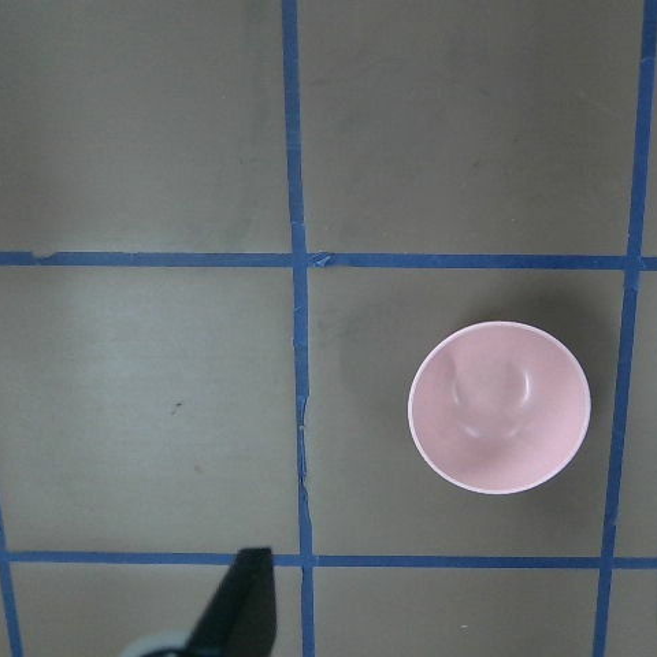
How far apart are the jaw tips and the bowl @ (x=500, y=393)? Use a full sentence.
The gap from the gripper tips to the bowl @ (x=500, y=393) is around 30.9 centimeters.
